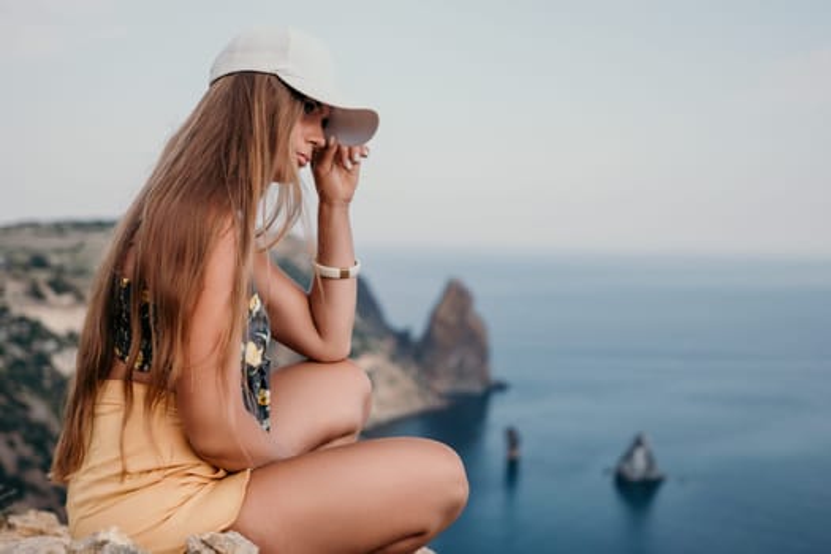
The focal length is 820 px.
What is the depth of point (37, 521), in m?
3.055
